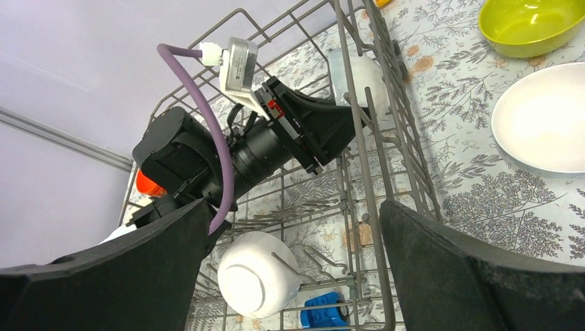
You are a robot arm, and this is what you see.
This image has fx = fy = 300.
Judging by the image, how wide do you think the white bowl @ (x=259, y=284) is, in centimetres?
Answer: 9.6 cm.
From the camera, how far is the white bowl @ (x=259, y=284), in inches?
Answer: 13.8 in.
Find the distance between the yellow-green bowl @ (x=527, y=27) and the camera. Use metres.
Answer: 0.389 m.
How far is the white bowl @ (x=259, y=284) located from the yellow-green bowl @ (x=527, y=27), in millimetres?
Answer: 477 mm.
